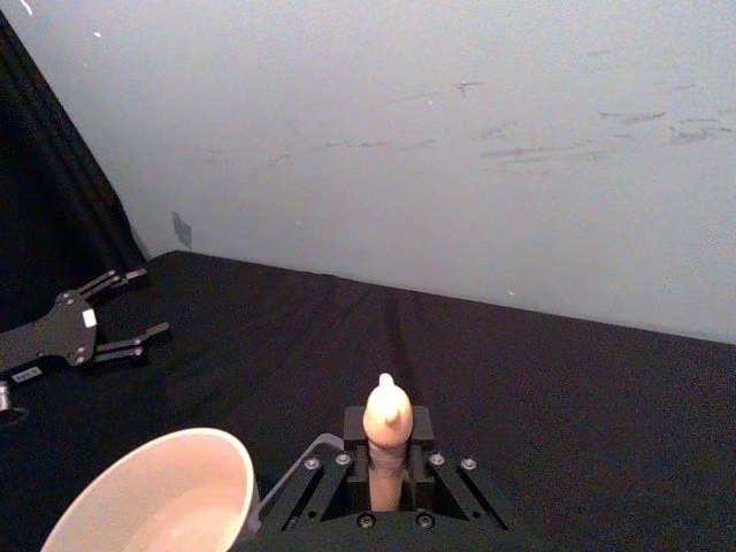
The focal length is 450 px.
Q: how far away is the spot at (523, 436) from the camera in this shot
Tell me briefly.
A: 32.7 centimeters or so.
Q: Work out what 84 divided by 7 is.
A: It is 12.
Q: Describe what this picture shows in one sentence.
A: A black gripper holds a pale, rounded object beside a light pinkish container, with another black gripper at the left and a scuffed pale wall behind.
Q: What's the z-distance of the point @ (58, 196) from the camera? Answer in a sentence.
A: Its depth is about 86.2 centimeters.
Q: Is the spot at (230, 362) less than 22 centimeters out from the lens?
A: no
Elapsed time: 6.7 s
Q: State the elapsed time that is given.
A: The elapsed time is 6.7 s.
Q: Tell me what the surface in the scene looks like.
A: The surface is covered with black cloth.
